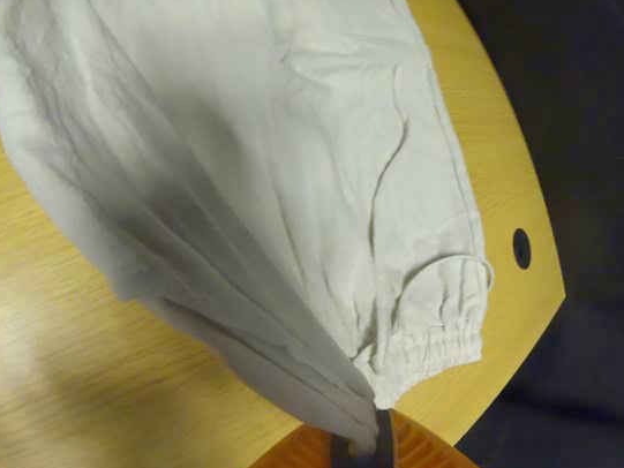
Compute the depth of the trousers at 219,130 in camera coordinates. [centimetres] Around 19.9 centimetres.
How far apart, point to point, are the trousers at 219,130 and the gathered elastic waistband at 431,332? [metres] Around 0.216 metres.
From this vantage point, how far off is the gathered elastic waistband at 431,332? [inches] Around 10.2 inches.
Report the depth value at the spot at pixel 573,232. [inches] Around 17.7 inches.
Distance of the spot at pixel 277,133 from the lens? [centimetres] Around 22.0 centimetres.
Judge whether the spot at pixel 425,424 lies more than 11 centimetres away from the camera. Yes.
